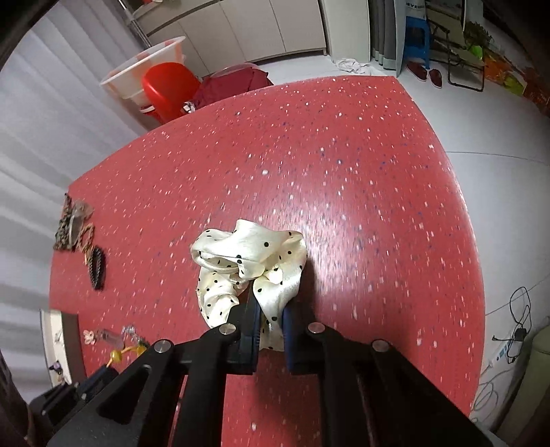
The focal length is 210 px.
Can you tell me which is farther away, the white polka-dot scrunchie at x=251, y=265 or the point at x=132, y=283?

the point at x=132, y=283

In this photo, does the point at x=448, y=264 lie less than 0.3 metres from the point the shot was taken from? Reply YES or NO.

YES

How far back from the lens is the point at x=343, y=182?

17.5 centimetres

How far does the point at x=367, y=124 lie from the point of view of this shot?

18.8 centimetres

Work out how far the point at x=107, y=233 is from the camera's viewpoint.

24.6 centimetres

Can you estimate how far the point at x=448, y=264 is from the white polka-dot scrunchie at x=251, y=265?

16.2 centimetres

